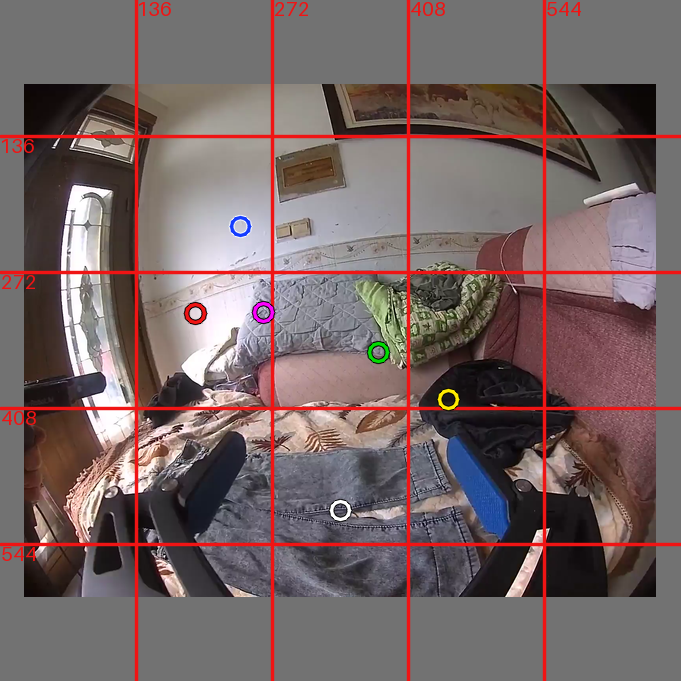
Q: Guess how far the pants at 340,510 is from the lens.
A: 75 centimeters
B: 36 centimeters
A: B
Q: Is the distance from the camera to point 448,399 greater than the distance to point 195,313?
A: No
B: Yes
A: A
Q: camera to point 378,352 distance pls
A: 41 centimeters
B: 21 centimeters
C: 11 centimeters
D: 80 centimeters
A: D
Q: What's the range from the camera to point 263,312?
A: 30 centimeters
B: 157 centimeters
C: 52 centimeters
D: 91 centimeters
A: D
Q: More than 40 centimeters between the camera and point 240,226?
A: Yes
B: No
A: A
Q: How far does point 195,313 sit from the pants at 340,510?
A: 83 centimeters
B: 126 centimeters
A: B
